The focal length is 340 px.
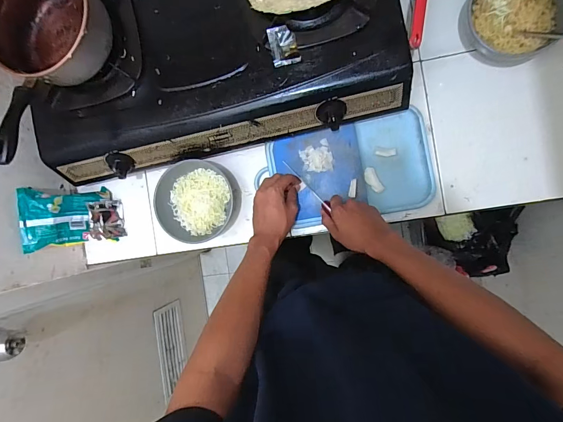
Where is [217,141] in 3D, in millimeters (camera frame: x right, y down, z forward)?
(-122, -131, 640)

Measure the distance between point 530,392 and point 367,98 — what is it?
0.459 meters

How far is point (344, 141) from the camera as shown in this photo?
0.646 meters

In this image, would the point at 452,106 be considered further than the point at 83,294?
No

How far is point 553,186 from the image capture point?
2.019ft

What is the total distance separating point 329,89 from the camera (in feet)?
1.867

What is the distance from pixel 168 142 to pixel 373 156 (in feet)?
1.284

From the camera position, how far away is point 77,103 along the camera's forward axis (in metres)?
0.638

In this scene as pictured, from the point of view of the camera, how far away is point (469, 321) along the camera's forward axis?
36.7 centimetres

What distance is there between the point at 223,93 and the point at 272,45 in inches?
4.48

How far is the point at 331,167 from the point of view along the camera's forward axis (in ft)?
2.123

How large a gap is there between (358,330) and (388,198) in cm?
33.9

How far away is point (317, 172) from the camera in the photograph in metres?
0.656

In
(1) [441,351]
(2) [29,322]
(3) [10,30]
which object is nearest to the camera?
(1) [441,351]

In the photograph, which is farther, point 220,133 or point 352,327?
point 220,133

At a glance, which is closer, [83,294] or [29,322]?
[29,322]

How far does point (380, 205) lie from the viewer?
649 millimetres

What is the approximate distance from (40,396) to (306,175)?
0.703 metres

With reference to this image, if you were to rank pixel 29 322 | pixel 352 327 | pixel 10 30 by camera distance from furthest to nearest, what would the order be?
pixel 29 322 > pixel 10 30 > pixel 352 327

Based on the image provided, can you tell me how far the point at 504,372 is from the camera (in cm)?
30.4

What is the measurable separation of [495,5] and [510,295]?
878 mm

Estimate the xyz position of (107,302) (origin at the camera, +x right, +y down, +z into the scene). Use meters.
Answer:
(-0.456, 0.240, 0.887)

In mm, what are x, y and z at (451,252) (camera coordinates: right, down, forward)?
(502, 124, 1002)
